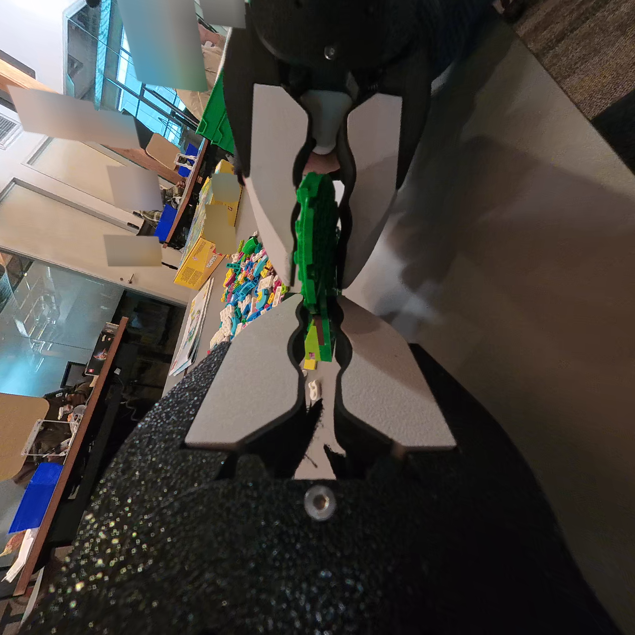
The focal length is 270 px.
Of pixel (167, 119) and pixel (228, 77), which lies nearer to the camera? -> Pixel (228, 77).
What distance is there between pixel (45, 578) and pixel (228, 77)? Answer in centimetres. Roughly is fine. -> 198 cm.
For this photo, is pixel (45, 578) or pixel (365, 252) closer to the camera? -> Pixel (365, 252).
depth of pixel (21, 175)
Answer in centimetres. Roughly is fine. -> 335 cm.
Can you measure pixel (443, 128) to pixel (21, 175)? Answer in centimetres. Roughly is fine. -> 523 cm.
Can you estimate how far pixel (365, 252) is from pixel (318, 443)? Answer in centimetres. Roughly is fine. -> 13 cm.
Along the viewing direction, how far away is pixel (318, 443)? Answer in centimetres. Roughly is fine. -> 18 cm.
